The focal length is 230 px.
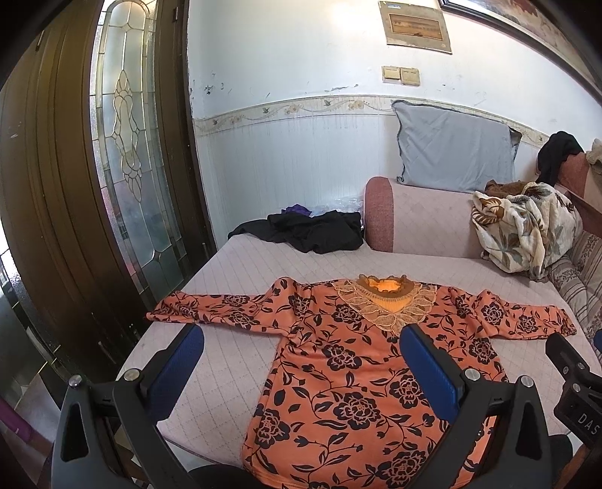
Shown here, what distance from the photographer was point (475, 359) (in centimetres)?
34.9

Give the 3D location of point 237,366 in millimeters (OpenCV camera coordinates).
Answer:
(-125, 220, 416)

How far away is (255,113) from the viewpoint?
1.004m

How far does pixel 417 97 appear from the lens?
771 millimetres

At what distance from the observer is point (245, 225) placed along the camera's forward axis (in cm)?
99.6

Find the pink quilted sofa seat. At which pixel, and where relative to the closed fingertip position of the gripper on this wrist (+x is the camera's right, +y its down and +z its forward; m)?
(226, 339), offset (-0.166, 0.150, 0.353)

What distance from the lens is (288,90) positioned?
90.9 centimetres

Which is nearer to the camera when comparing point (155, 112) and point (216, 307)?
point (216, 307)

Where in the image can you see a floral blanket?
(527, 230)

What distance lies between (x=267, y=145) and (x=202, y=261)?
28.71 inches

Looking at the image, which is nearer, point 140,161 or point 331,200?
point 140,161

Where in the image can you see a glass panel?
(124, 158)

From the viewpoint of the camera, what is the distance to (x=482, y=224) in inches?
25.78

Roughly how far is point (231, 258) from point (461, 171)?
0.998 metres

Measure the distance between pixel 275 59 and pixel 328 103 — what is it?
0.378 meters

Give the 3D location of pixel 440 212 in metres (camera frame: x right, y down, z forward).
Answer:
(0.529, -0.170, 0.738)

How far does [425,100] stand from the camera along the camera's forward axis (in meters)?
0.764

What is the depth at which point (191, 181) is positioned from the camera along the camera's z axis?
3.608 feet

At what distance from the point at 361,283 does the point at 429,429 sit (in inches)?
16.80

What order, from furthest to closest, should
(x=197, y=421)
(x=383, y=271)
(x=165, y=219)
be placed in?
(x=165, y=219), (x=383, y=271), (x=197, y=421)
